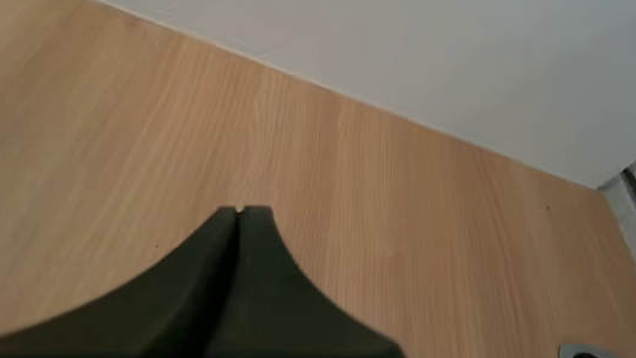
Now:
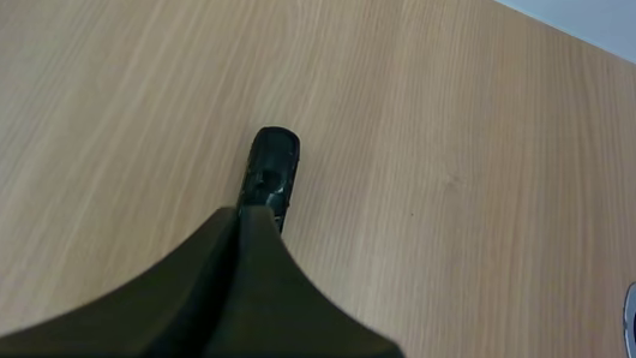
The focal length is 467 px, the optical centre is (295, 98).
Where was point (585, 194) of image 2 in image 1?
[507, 265]
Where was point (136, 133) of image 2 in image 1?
[129, 222]
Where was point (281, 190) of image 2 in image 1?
hidden
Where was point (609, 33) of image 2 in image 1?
[499, 139]
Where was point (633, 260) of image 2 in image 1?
[557, 320]
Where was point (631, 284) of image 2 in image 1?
[561, 343]
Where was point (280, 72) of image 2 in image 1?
[246, 174]
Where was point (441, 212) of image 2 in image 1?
[390, 283]
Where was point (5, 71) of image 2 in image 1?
[20, 173]
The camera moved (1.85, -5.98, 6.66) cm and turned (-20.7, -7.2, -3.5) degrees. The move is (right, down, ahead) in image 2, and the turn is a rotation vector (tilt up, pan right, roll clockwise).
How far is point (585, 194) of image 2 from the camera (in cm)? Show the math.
In image 1: (507, 265)
Lens distortion: small
Without the rotation = (507, 265) rotated by (20.7, 7.2, 3.5) degrees = (560, 109)
Shift in y = 109 − 194 = -85 px
Pixels from centre = 109 − 98 = 11 px
Depth = (focal length × move down − pixels from centre × move ahead) ÷ shift = (467 × (-5.98) − 11 × 6.66) ÷ (-85) = (-2792.66 − 73.26) ÷ (-85) = -2865.92 ÷ (-85) = 33.7 cm
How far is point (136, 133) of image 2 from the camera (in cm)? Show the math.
In image 1: (129, 222)
Lens distortion: small
Without the rotation = (129, 222) rotated by (20.7, 7.2, 3.5) degrees = (195, 41)
Shift in y = 41 − 133 = -92 px
Pixels from centre = 41 − 98 = -57 px
Depth = (focal length × move down − pixels from centre × move ahead) ÷ shift = (467 × (-5.98) − (-57) × 6.66) ÷ (-92) = (-2792.66 − (-379.62)) ÷ (-92) = -2413.04 ÷ (-92) = 26.2 cm
